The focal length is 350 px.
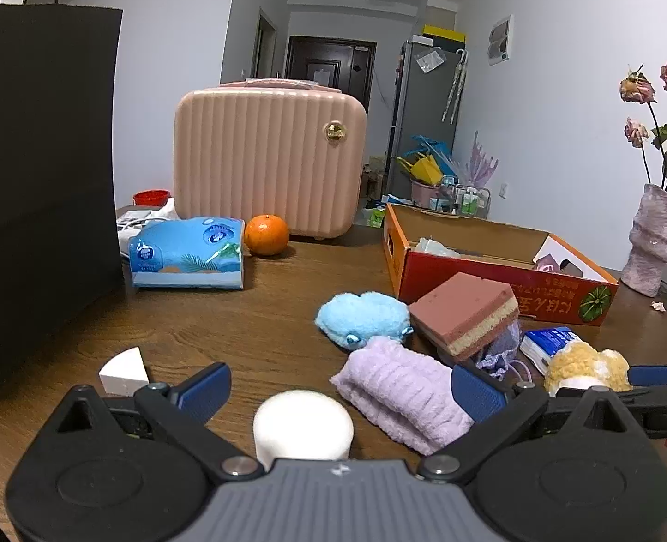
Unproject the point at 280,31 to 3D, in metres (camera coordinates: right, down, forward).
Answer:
(-0.683, -3.038, 3.570)

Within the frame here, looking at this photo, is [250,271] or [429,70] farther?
[429,70]

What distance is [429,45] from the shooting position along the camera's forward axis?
2.480 metres

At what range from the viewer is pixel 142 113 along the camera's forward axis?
236.9 cm

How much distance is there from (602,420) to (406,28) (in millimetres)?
5064

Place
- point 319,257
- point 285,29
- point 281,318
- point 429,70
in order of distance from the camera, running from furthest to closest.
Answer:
point 285,29
point 429,70
point 319,257
point 281,318

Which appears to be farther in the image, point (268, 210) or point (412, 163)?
point (412, 163)

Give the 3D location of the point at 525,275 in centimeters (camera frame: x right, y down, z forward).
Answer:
(22.4, 0.4, 36.0)

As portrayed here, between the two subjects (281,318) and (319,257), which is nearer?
(281,318)

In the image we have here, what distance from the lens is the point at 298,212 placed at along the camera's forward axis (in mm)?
527

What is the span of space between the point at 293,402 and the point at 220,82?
108.04 inches

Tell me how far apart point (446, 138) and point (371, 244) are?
8.881 ft

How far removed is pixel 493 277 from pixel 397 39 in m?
4.753

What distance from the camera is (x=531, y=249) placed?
57.8 cm

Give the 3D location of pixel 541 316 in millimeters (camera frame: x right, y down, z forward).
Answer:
(269, 58, 386)

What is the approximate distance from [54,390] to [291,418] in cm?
20.6

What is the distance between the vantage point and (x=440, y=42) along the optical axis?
8.269ft

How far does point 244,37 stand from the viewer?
8.244ft

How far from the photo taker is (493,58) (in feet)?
6.246

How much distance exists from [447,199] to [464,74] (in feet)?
4.639

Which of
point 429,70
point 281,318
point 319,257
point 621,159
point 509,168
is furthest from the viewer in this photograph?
point 429,70

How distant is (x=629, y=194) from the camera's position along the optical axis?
2.601 ft

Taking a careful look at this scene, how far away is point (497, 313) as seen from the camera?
0.817 ft
